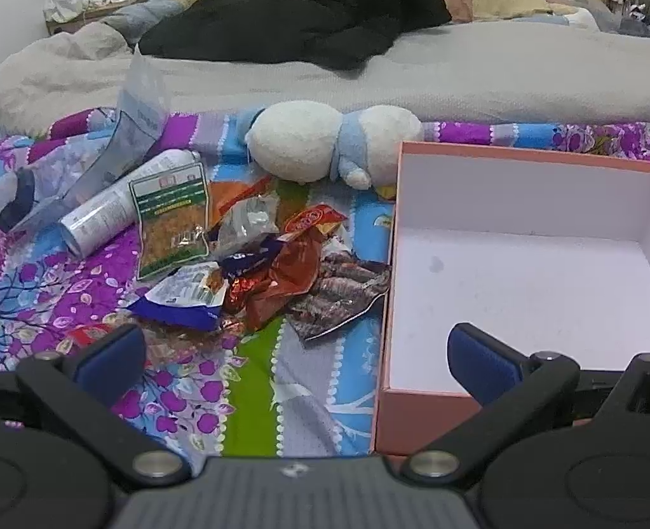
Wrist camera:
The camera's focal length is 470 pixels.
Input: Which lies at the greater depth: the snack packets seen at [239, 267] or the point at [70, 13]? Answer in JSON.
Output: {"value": "point at [70, 13]"}
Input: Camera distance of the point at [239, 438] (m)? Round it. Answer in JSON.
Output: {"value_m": 0.37}
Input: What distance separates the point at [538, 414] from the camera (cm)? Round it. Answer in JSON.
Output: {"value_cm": 7}
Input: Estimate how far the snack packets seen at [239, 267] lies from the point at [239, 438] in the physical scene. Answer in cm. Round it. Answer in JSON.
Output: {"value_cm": 18}
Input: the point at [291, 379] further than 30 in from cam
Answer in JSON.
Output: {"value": false}
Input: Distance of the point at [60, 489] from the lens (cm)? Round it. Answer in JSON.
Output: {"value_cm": 5}
